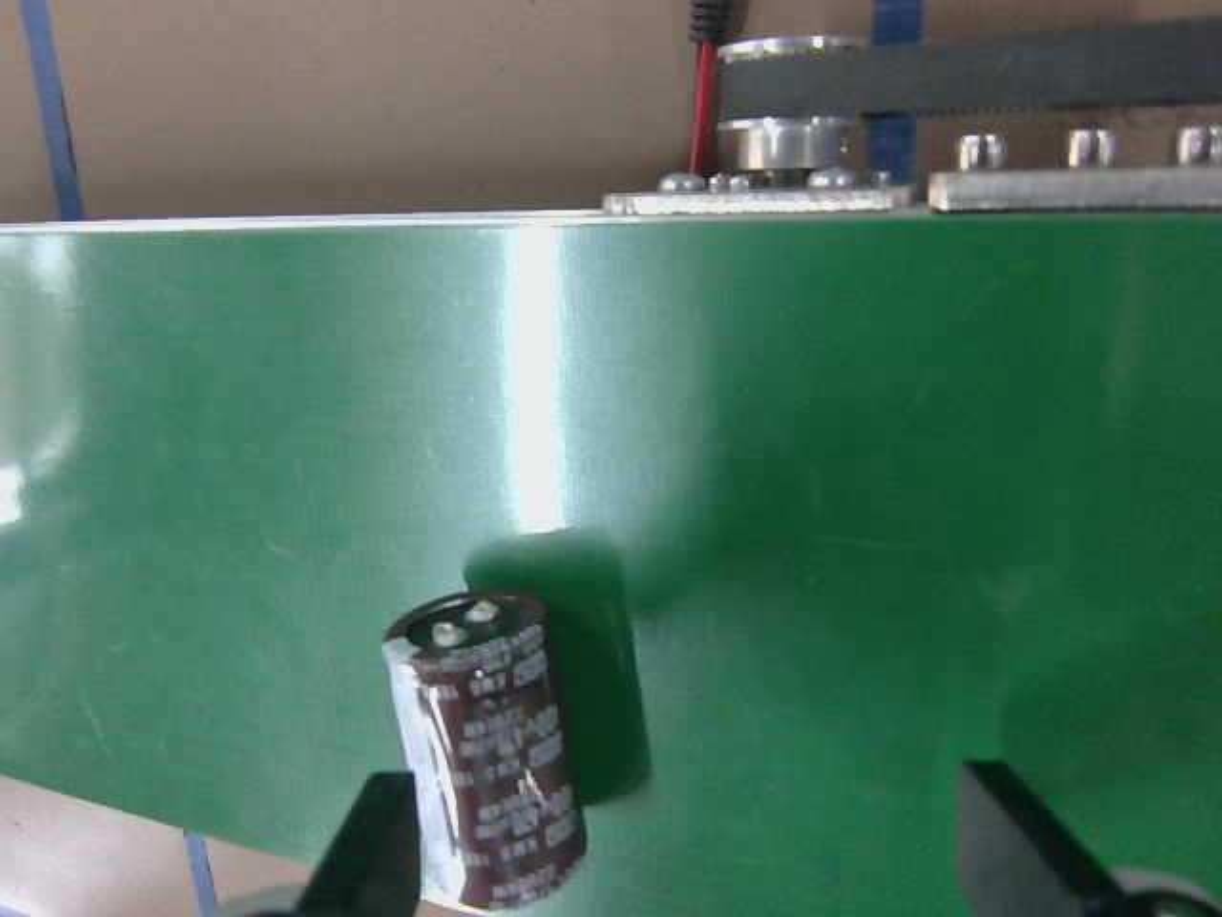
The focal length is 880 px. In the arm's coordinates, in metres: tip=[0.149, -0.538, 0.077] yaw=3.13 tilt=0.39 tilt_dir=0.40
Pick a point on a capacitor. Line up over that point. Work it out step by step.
Capacitor: at (472, 679)
Going straight down, the gripper lands at: (697, 753)
Offset right in the picture ≈ -0.033 m
Offset up in the picture ≈ 0.023 m
Picture right, in the arm's axes = (cos(yaw), sin(yaw)) = (cos(3.13), sin(3.13)) = (-1.000, 0.012)
Picture up, in the arm's axes = (-sin(yaw), cos(yaw)) = (-0.012, -1.000)
Move = offset right × picture right + offset up × picture up = -0.033 × (-1.000, 0.012) + 0.023 × (-0.012, -1.000) = (0.033, -0.023) m
Goal = tip + move = (0.149, -0.538) + (0.033, -0.023) = (0.182, -0.561) m
Length of the move = √(0.033² + (-0.023)²) = 0.040 m
Lined up before the move (within 0.02 m)? 0.040 ≥ 0.02, so no
